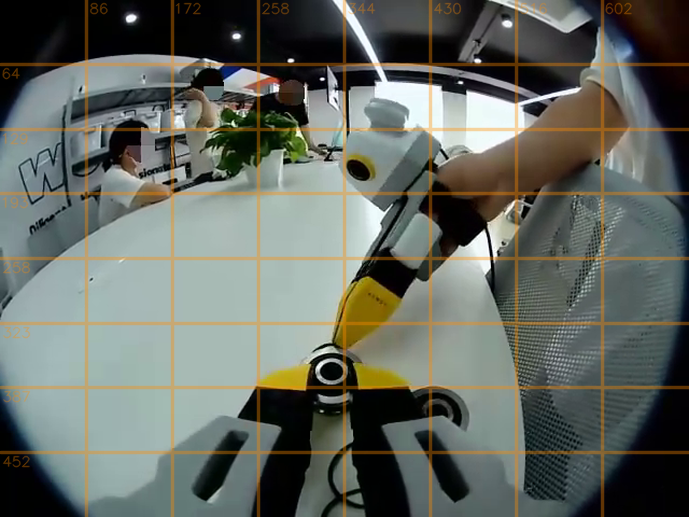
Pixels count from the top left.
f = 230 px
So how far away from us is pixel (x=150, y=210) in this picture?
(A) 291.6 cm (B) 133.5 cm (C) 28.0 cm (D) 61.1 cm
D
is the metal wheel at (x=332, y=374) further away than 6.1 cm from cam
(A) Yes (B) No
A
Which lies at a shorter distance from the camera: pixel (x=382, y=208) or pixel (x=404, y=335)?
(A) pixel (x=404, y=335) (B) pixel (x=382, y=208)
A
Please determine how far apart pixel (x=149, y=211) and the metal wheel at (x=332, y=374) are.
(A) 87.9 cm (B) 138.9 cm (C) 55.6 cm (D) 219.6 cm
A
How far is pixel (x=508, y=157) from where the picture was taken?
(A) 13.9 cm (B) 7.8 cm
A
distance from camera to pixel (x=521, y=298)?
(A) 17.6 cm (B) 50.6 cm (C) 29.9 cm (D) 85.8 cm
A
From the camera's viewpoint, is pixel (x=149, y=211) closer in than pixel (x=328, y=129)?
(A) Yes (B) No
A
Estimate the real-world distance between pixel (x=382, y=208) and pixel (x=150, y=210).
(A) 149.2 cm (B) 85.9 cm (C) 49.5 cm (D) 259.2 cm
B
